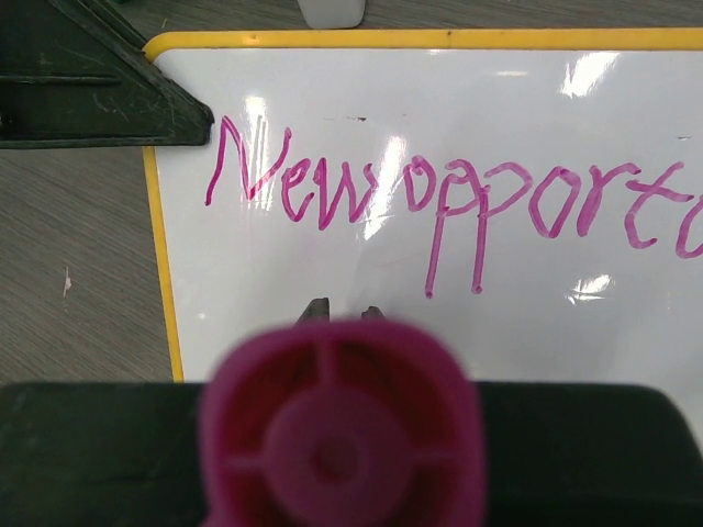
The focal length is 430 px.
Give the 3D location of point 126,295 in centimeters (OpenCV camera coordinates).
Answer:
(-16.1, 2.3, 30.4)

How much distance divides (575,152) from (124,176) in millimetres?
322

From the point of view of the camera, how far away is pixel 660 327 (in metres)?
0.14

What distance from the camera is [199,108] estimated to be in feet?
0.55

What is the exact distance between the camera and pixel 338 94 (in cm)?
15.3

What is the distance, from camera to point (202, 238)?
19.0cm

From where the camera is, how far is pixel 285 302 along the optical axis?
18.8 cm

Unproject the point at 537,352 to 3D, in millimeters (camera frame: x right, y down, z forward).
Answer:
(69, 34, 161)

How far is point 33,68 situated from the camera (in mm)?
152

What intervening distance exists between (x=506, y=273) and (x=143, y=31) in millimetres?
397

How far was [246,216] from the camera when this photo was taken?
18.0 centimetres

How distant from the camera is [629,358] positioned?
15.1 cm

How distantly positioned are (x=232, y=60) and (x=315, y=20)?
19.8 cm

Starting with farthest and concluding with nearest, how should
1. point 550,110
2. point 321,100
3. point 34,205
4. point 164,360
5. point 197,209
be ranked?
point 34,205 → point 164,360 → point 197,209 → point 321,100 → point 550,110

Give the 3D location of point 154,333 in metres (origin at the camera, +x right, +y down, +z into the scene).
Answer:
(-0.135, 0.048, 0.291)

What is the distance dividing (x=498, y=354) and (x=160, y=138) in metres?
0.16

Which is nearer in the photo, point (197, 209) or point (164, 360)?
point (197, 209)

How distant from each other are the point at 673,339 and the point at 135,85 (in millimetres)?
212

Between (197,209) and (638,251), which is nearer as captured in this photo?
(638,251)

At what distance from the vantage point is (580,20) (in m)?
0.29

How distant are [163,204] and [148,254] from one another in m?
0.14

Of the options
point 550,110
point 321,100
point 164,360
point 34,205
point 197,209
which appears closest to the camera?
point 550,110
